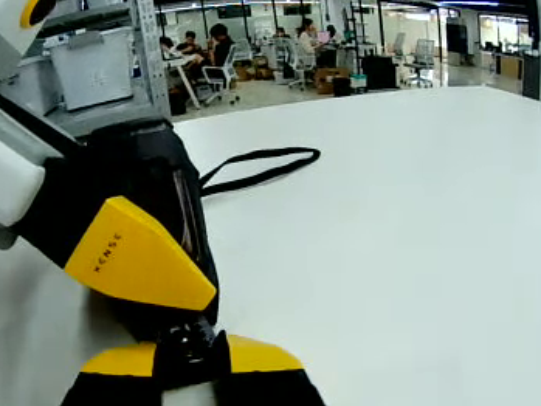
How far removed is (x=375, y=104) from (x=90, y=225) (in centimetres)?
52.3

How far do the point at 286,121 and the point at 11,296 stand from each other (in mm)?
384

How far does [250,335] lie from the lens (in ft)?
0.429

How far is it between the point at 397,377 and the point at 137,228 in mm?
109

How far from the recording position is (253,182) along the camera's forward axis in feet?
0.846

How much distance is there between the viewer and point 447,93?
0.630 metres

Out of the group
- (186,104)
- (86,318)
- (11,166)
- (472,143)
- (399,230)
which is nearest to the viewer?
(11,166)

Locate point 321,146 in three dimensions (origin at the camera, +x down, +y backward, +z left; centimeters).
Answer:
(-5.8, -34.0, -5.5)

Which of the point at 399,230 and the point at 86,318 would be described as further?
the point at 399,230

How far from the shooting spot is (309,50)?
4817 mm

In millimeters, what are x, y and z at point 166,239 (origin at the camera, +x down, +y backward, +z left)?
(12, -98, 32)

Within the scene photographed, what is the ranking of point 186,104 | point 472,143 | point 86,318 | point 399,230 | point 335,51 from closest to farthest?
point 86,318 → point 399,230 → point 472,143 → point 186,104 → point 335,51

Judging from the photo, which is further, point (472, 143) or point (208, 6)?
point (208, 6)

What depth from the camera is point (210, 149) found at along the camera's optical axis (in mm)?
352

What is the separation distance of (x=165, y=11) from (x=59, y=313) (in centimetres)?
612.8

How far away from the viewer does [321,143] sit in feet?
1.141

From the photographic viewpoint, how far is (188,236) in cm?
11.7

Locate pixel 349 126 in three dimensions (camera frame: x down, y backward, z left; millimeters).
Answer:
(-95, -406, -104)

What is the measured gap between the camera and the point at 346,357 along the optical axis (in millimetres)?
118

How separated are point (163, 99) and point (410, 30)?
245.64 inches

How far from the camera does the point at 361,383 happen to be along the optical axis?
0.350 ft

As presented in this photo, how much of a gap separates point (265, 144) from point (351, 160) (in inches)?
3.93

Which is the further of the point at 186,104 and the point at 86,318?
the point at 186,104
